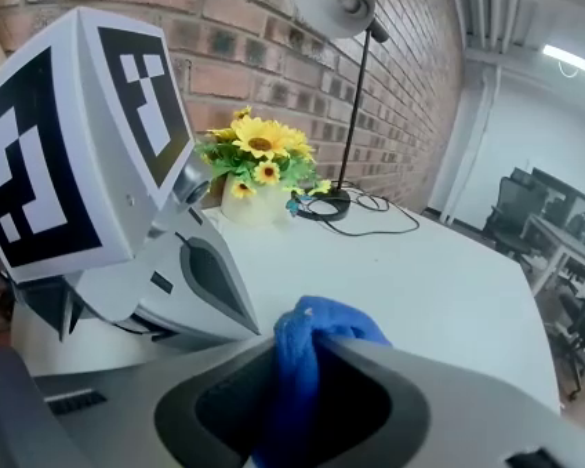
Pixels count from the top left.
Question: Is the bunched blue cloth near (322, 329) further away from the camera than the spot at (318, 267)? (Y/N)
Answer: N

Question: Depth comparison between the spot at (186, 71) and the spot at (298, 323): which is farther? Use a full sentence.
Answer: Of the spot at (186, 71) and the spot at (298, 323), the one with the larger depth is the spot at (186, 71).

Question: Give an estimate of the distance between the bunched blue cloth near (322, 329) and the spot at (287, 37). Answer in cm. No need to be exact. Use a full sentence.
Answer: As the crow flies, the bunched blue cloth near (322, 329) to the spot at (287, 37) is 48cm.

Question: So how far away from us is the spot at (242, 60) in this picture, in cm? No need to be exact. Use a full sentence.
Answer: Looking through the camera, the spot at (242, 60) is about 29cm away.

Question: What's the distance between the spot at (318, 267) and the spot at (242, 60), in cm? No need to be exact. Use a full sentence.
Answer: The distance of the spot at (318, 267) from the spot at (242, 60) is about 36cm.

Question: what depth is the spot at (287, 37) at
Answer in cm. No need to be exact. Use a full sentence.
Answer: The spot at (287, 37) lies at roughly 31cm from the camera.

